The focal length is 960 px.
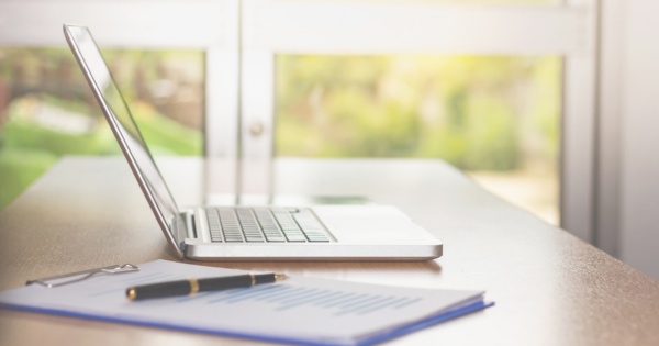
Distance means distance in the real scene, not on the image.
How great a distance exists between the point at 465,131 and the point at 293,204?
5.45ft

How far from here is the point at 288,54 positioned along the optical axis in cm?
281

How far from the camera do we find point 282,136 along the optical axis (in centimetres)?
290

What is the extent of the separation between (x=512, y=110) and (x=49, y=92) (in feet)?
4.60

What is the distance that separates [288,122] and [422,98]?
425 millimetres

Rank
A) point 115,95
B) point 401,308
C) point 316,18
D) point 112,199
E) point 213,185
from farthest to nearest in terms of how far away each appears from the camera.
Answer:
point 316,18
point 213,185
point 112,199
point 115,95
point 401,308

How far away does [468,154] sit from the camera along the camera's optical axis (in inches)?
118

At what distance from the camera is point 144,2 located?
2725mm

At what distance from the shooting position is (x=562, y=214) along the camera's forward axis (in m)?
2.95

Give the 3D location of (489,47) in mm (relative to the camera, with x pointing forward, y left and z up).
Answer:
(2805, -466, 365)

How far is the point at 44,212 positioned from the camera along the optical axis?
1.36 metres

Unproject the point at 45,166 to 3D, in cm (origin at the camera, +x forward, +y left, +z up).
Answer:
(287, 85, 2)

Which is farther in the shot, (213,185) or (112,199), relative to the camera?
(213,185)

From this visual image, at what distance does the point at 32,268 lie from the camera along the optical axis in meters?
0.91

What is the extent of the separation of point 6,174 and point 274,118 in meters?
0.81

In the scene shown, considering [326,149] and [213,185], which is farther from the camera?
[326,149]

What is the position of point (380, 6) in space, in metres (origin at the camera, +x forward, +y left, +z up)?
(2.79, -0.15, 0.48)

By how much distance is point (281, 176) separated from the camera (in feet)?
6.76

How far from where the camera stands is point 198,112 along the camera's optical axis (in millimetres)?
2857

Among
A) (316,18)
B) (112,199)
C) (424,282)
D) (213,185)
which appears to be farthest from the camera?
(316,18)

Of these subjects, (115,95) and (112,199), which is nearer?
(115,95)

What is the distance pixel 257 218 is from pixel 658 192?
6.04 ft

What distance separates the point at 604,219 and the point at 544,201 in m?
0.20
